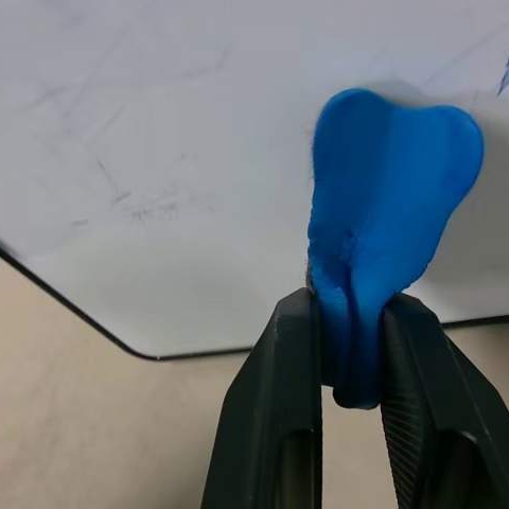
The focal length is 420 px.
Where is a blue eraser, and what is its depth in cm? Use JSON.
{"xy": [396, 167], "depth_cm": 8.8}
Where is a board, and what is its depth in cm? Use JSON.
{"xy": [136, 132], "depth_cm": 10.9}
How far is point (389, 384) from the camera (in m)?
0.078
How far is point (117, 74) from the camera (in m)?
0.098
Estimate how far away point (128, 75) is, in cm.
9.8
